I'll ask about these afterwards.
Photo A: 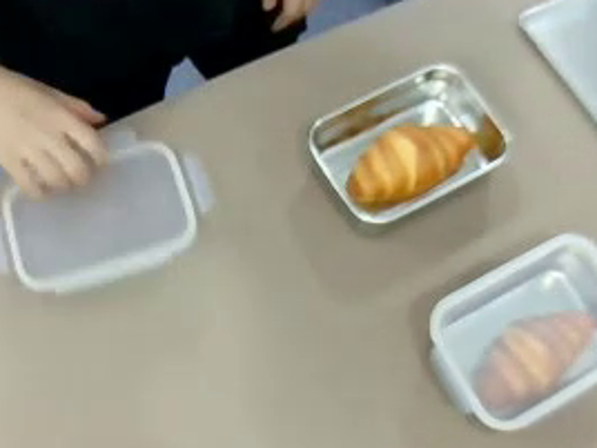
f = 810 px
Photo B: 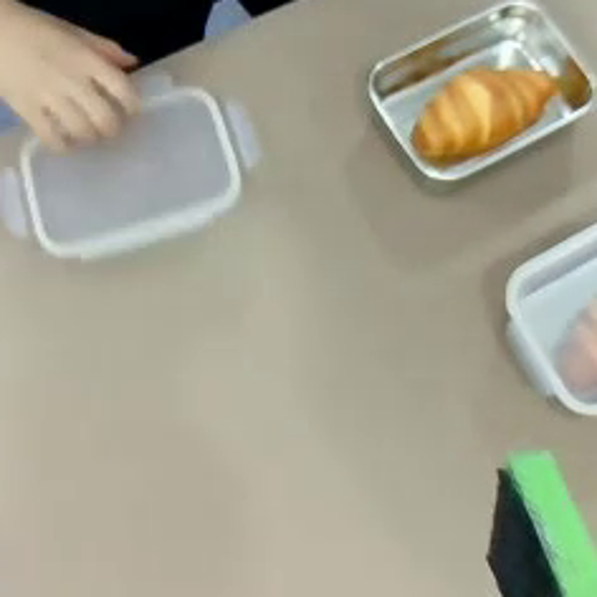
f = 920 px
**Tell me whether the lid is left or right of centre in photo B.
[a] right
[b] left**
b

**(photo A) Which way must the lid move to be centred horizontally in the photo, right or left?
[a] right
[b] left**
a

